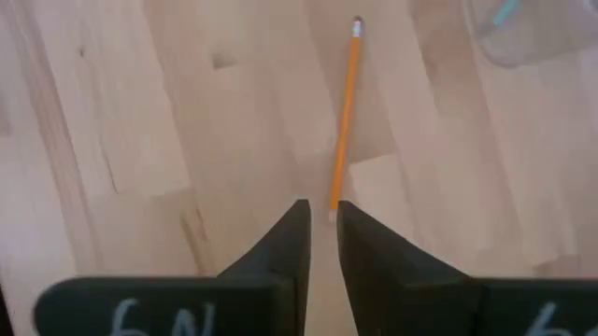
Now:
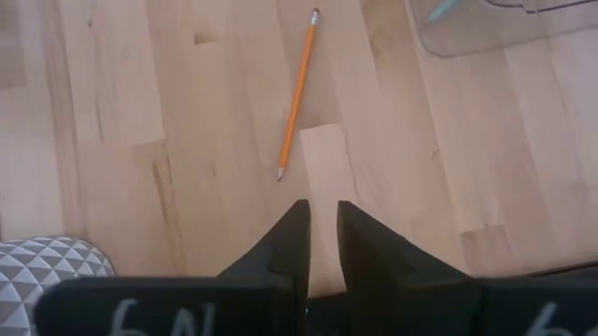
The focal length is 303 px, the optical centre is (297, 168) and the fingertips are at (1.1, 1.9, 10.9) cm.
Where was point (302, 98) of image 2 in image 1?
[350, 126]
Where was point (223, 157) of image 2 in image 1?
[263, 203]
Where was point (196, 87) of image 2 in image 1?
[222, 122]
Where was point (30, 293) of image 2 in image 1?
out of view
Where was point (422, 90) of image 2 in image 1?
[485, 106]
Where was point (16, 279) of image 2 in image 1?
out of view
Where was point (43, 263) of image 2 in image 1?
out of view
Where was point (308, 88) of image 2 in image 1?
[355, 113]
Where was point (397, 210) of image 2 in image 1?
[462, 246]
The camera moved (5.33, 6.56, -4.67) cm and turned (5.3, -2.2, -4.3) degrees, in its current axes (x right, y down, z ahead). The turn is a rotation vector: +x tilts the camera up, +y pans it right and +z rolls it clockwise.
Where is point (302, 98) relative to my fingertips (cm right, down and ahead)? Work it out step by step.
Match in image 1: (350, 126)
Lens distortion: small
With the camera's turn undone = (350, 126) rotated by (-5.3, 2.2, 4.3) degrees = (364, 159)
Disparity in x = 364 - 302 = 62 px
Pixels from centre = 364 - 297 = 67 px
Depth = (focal length * move right - pixels from centre * move ahead) / disparity = (303 * 5.33 - 67 * (-4.67)) / 62 = (1614.99 - (-312.89)) / 62 = 1927.88 / 62 = 31.1 cm
Right of the camera = (x - centre x) * depth / focal length = (302 - 297) * 31.1 / 303 = 0.5 cm
Down from the camera = (y - centre y) * depth / focal length = (98 - 168) * 31.1 / 303 = -7.2 cm
From the fingertips = (right, down, depth) - fingertips = (0.5, -7.2, 31.1) - (1.1, 1.9, 10.9) = (-0.6, -9.1, 20.2) cm
Between the fingers? no
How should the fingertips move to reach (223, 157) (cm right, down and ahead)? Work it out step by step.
Match in image 1: (263, 203)
Lens distortion: small
With the camera's turn undone = (263, 203) rotated by (-5.3, 2.2, 4.3) degrees = (271, 229)
Disparity in y = 229 - 157 = 72 px
Pixels from centre = 229 - 168 = 61 px
Depth = (focal length * move down - pixels from centre * move ahead) / disparity = (303 * 6.56 - 61 * (-4.67)) / 72 = (1987.68 - (-284.87)) / 72 = 2272.55 / 72 = 31.6 cm
Right of the camera = (x - centre x) * depth / focal length = (223 - 297) * 31.6 / 303 = -7.7 cm
Down from the camera = (y - centre y) * depth / focal length = (157 - 168) * 31.6 / 303 = -1.1 cm
From the fingertips = (right, down, depth) - fingertips = (-7.7, -1.1, 31.6) - (1.1, 1.9, 10.9) = (-8.8, -3.0, 20.7) cm
Between the fingers? no
